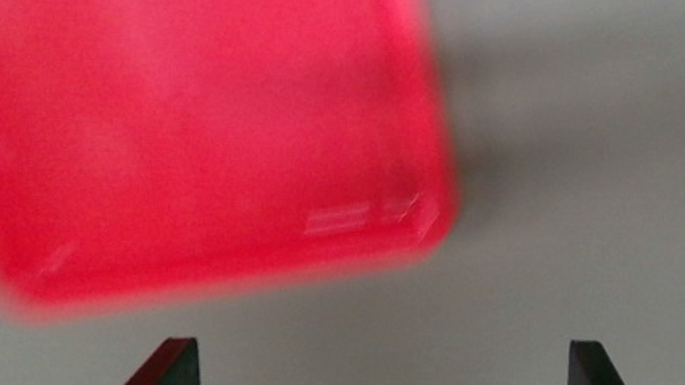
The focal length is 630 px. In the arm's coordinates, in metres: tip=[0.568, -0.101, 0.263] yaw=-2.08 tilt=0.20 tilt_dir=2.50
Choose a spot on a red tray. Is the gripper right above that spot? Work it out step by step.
Red tray: at (173, 78)
Spot straight below the gripper: (419, 99)
Offset right in the picture ≈ -0.168 m
Offset up in the picture ≈ 0.012 m
Picture right, in the arm's axes = (cos(yaw), sin(yaw)) = (cos(-2.08), sin(-2.08)) = (-0.487, -0.873)
Picture up, in the arm's axes = (-sin(yaw), cos(yaw)) = (0.873, -0.487)
Move = offset right × picture right + offset up × picture up = -0.168 × (-0.487, -0.873) + 0.012 × (0.873, -0.487) = (0.092, 0.141) m
Target = tip + move = (0.568, -0.101) + (0.092, 0.141) = (0.660, 0.040) m
Length of the move = √(0.092² + 0.141²) = 0.168 m
Lined up (within 0.02 m)? 0.168 ≥ 0.02, so no
